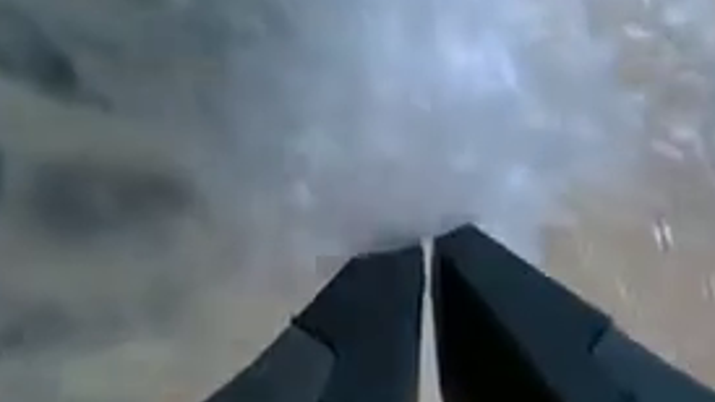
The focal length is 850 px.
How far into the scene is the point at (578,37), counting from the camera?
I'd estimate 0.238 m.
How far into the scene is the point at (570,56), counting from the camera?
I'd estimate 0.234 m.
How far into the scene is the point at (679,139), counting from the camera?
I'd estimate 0.227 m.
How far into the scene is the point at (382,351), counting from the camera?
I'd estimate 0.071 m.
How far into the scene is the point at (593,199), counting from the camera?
I'd estimate 0.210 m.
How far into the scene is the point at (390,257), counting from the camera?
I'd estimate 0.092 m.
